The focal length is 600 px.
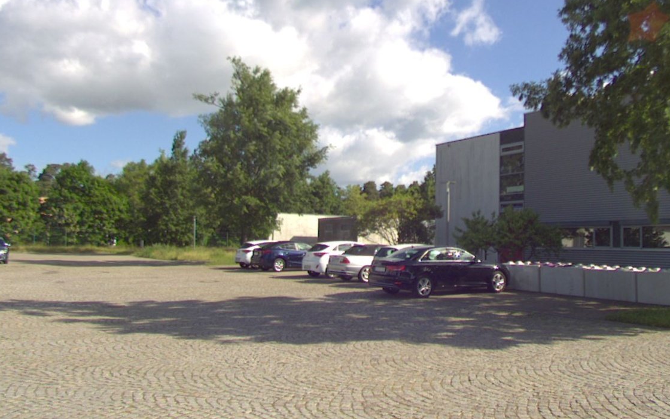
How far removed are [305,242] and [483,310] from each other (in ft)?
174

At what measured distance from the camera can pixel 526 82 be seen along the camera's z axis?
13.8 m

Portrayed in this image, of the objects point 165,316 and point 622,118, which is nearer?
point 622,118

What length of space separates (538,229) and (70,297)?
63.0 feet

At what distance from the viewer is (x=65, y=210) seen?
250ft

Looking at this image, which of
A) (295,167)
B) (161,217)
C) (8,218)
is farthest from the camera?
(8,218)

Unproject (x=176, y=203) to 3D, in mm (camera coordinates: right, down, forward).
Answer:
(-17219, -623, 66375)

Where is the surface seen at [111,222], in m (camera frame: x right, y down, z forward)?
(-28.48, 1.59, 78.42)

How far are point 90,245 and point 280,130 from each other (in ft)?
168

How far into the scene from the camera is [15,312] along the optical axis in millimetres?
14400

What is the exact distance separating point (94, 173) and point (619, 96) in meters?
78.8

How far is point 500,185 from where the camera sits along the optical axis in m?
34.9

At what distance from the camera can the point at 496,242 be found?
26.5m

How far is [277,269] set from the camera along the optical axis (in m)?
28.4

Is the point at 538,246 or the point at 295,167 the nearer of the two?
the point at 538,246

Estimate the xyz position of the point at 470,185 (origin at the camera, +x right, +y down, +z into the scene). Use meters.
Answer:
(8.58, -1.45, 37.10)

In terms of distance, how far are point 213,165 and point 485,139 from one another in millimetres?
16435

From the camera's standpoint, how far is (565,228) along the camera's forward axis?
30.2 metres

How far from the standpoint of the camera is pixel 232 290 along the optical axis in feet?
69.4

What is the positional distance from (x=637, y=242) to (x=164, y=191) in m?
51.3

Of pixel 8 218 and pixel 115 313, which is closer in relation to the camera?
pixel 115 313

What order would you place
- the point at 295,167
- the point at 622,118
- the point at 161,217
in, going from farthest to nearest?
the point at 161,217 > the point at 295,167 > the point at 622,118

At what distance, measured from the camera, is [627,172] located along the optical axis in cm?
1386
